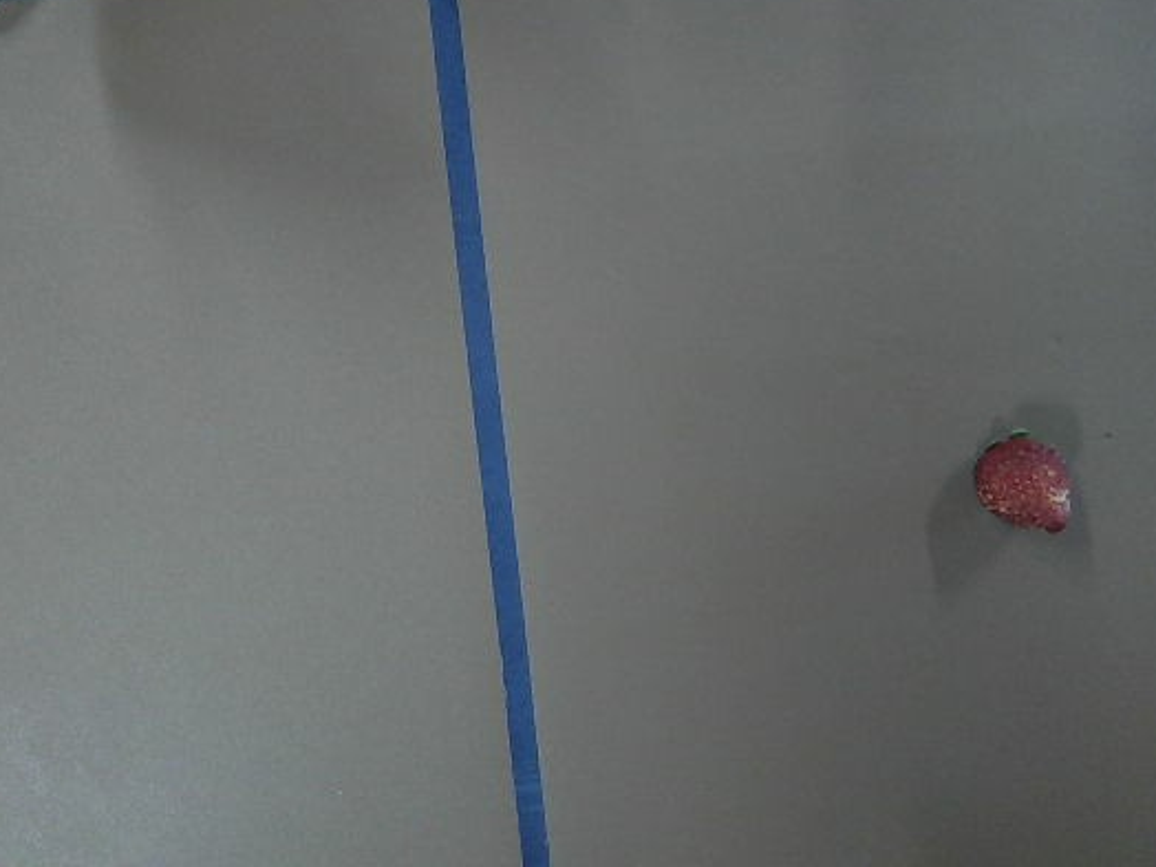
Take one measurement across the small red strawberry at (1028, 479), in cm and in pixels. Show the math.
Real size ≈ 2.9 cm
Edges: (1006, 519), (1048, 446)
Size in the image = √((1048 − 1006)² + (519 − 446)²) = 84 px
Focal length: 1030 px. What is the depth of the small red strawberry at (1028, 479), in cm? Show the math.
Depth = focal length × real size ÷ size in the image = 1030 × 2.9 ÷ 84 = 35.6 cm
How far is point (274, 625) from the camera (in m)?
0.363
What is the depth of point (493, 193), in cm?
35.6
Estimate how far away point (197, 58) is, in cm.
34.7
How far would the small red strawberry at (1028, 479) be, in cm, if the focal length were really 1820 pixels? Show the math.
Depth = focal length × real size ÷ size in the image = 1820 × 2.9 ÷ 84 = 62.8 cm
